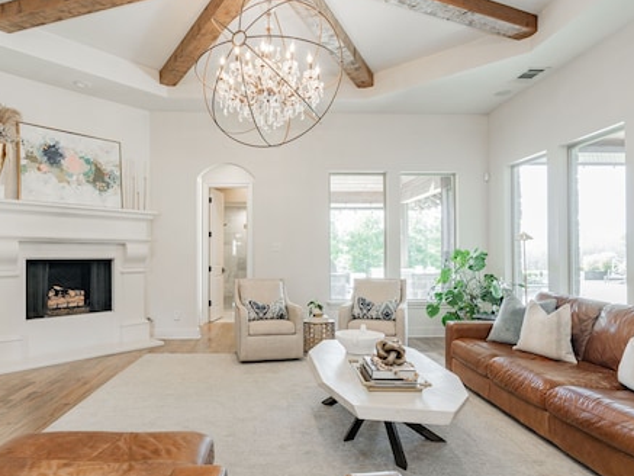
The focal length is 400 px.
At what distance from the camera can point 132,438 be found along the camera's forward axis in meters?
1.59

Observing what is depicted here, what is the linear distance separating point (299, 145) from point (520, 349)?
3750mm

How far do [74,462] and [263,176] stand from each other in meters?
4.68

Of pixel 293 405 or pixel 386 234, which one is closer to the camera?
pixel 293 405

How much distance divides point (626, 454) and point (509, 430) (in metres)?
0.81

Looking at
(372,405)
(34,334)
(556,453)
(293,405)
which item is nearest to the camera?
(372,405)

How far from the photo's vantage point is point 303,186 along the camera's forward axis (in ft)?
19.1

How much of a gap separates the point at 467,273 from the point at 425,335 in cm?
106

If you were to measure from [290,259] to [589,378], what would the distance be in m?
3.74

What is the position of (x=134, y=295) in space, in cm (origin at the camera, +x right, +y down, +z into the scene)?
(-243, 76, 510)

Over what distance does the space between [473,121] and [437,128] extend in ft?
1.76

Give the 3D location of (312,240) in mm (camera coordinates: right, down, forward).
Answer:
(-88, 37, 5811)

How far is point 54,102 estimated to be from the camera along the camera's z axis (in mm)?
4554

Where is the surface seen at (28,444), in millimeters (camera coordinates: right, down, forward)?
(-1179, 843, 1513)

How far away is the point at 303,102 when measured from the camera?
3256mm

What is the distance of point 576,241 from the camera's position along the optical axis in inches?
181

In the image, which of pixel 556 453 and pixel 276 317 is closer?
pixel 556 453

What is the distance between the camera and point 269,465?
2241 mm

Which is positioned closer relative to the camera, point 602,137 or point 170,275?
point 602,137

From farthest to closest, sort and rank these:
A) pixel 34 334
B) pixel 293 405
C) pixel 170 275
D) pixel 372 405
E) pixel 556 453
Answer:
pixel 170 275 > pixel 34 334 > pixel 293 405 > pixel 556 453 > pixel 372 405

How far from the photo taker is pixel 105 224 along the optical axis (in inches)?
188

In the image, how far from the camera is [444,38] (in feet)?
14.7

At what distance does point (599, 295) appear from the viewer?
4249 millimetres
